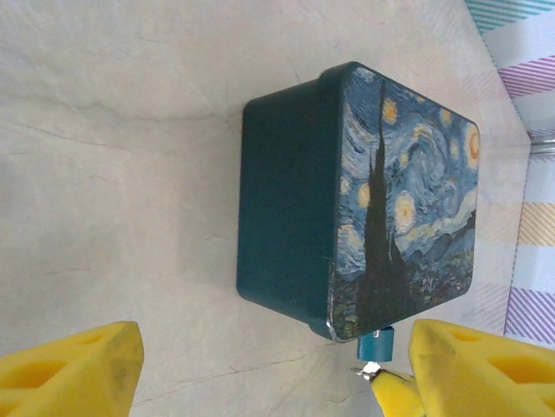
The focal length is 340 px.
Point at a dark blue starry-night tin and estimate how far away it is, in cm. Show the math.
Pixel: (359, 168)
Edge pixels: (353, 338), (363, 66)
Size in pixels = √((363 − 353)² + (338 − 66)²) = 272 px
Real size ≈ 12.5 cm
Distance from the camera = focal length × real size / size in pixels = 340 × 12.5 / 272 = 15.6 cm
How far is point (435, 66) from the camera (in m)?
0.371
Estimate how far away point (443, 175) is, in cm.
21.6
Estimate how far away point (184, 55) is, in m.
0.178
